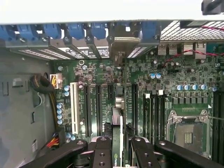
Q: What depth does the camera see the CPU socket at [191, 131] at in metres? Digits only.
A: 0.241
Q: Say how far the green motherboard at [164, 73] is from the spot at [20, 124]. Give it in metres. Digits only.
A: 0.222
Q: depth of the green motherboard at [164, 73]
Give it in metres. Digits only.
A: 0.236
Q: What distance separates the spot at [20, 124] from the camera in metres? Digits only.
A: 0.158
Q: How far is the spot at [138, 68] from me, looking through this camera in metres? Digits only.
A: 0.236
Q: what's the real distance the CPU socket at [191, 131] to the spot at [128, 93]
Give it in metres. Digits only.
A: 0.130
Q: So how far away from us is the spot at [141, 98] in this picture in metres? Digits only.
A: 0.239
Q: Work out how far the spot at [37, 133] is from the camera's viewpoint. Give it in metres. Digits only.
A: 0.191
